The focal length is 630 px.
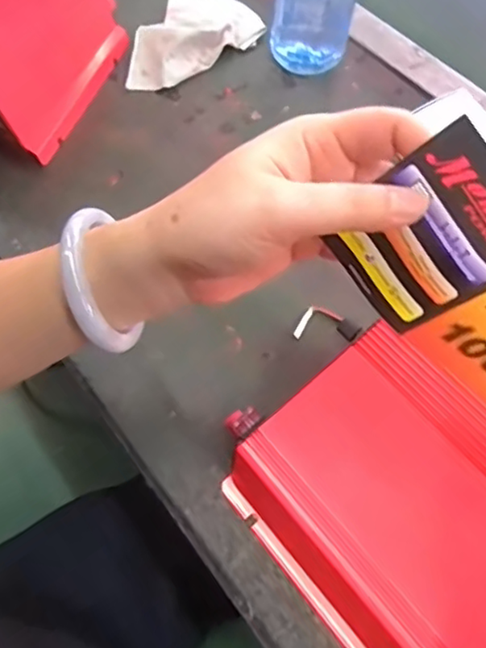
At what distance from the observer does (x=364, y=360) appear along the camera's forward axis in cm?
40.8

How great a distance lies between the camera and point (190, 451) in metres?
0.46

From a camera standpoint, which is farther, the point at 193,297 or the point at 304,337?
the point at 304,337

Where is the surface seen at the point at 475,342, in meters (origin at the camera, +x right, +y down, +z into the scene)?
(0.094, 0.006, 0.270)

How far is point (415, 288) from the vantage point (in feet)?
0.87

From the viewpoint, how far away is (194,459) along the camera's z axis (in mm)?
457

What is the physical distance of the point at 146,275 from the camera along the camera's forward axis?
0.28 m

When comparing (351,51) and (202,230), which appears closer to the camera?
(202,230)

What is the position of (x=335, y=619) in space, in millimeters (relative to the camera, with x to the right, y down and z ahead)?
(53, 172, 411)

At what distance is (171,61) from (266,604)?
447mm

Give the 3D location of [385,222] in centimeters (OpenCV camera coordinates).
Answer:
(5.4, -3.9, 24.2)

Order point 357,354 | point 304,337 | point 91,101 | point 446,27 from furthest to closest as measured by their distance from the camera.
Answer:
point 446,27, point 91,101, point 304,337, point 357,354

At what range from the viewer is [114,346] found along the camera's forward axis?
1.055ft

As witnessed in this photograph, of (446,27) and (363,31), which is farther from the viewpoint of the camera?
(446,27)

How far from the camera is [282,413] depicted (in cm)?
39.4

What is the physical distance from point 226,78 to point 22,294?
35.1cm

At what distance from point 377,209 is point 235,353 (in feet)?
0.84

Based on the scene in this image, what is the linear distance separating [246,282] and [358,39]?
0.41 metres

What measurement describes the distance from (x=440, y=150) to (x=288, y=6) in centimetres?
35.8

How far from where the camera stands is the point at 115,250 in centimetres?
28.4

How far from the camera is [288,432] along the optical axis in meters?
0.40

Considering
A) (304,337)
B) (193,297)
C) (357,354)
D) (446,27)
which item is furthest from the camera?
(446,27)

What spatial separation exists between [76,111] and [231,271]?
1.181ft
